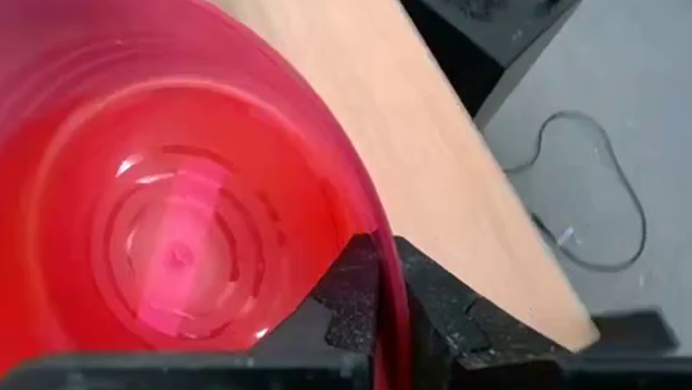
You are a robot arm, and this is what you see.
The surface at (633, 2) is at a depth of 4.8 ft.
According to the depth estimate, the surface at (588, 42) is 4.6 ft from the camera.
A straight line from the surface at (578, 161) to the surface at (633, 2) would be 2.0 ft long.
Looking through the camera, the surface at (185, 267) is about 0.4 ft away.
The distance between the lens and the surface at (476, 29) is 2.3 ft.
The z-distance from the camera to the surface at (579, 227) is 4.0 ft.
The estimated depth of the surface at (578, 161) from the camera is 4.2 ft.
